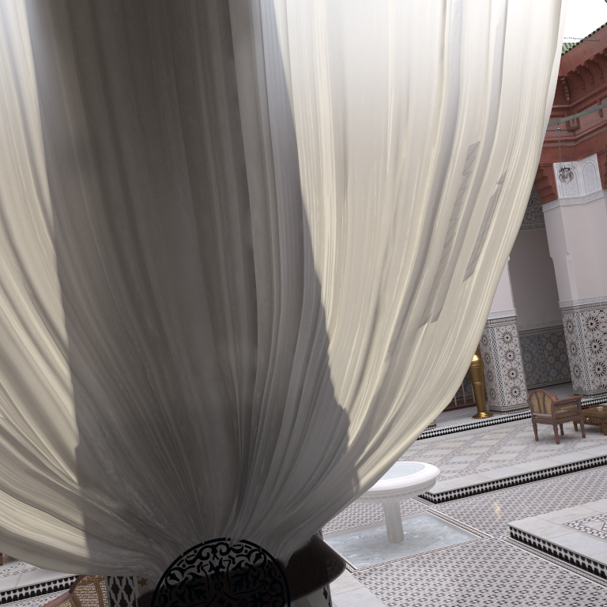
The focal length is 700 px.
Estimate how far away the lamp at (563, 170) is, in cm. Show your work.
Endpoints: (560, 128), (562, 182)
Actual size ≈ 30.5 cm
Size in the image = sqrt((562 - 560)^2 + (182 - 128)^2) = 54 px
Distance = focal length * actual size / size in the image = 700 * 30.5 / 54 = 395.4 cm
